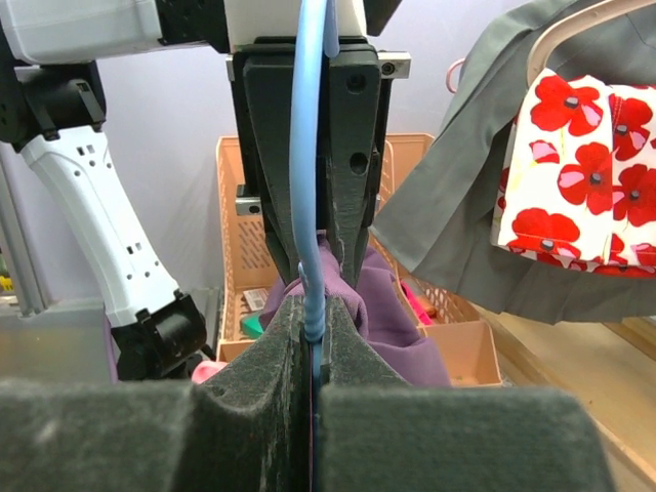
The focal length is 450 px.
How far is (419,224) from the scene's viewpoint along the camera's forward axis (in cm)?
44.8

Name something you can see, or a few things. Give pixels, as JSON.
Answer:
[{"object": "blue hanger", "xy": [306, 154]}]

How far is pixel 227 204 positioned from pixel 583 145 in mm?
481

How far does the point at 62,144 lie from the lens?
411 millimetres

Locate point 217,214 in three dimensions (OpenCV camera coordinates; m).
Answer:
(-0.182, -0.052, 0.741)

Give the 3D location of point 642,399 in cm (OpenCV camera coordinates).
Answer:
(39.3, 19.1, 54.2)

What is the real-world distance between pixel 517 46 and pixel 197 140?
0.470 m

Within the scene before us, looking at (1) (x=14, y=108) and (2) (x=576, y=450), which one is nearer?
(2) (x=576, y=450)

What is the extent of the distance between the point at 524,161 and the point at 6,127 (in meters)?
0.460

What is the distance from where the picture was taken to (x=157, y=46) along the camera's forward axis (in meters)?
0.315

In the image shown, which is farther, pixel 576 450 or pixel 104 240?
pixel 104 240

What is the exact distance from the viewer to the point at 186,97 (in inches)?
25.97

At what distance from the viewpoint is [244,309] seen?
0.724 m

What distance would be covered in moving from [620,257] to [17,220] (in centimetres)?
79.5

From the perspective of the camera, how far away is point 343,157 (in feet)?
0.624

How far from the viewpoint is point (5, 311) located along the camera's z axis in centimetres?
72.5

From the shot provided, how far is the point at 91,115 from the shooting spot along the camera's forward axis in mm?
431
